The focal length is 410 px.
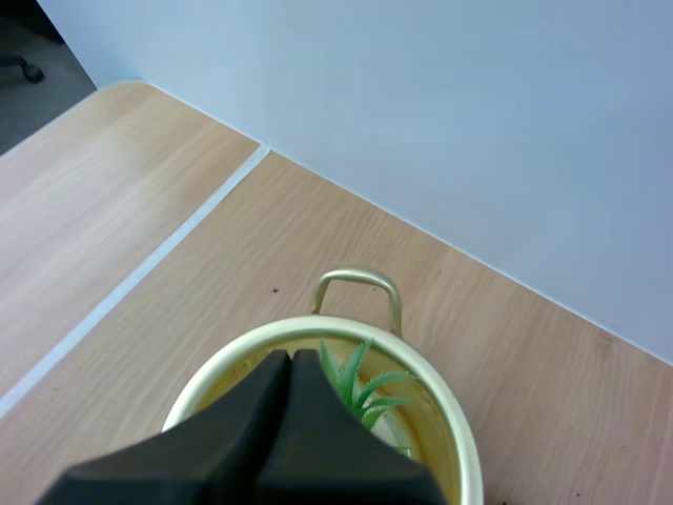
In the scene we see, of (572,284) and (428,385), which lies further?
(572,284)

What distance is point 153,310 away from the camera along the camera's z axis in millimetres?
325

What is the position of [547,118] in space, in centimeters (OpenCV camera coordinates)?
(10.6, -7.1, 20.8)

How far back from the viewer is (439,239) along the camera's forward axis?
13.76 inches

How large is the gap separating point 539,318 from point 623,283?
0.217ft

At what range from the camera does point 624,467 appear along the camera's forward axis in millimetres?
260

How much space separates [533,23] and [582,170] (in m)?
0.083

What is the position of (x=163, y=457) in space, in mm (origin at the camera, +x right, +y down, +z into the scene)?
(-24, 28, 56)

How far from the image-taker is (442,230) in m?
0.340

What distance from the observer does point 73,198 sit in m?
0.385

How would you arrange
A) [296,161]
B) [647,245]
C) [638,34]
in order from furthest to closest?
[296,161], [647,245], [638,34]

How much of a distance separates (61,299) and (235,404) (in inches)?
12.91

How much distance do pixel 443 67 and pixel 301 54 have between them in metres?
0.108

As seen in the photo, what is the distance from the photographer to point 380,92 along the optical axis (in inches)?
10.36

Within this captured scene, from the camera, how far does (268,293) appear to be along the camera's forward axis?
330 millimetres

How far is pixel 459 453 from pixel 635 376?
17.6 cm

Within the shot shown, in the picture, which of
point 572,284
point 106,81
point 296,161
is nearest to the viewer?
point 572,284

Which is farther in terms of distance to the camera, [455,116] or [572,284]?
[572,284]

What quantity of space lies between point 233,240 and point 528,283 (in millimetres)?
247

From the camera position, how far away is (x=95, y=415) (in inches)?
11.26

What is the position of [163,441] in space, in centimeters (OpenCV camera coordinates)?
(-2.7, 2.9, 6.2)

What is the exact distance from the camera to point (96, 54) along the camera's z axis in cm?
48.6

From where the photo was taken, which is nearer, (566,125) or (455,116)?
(566,125)
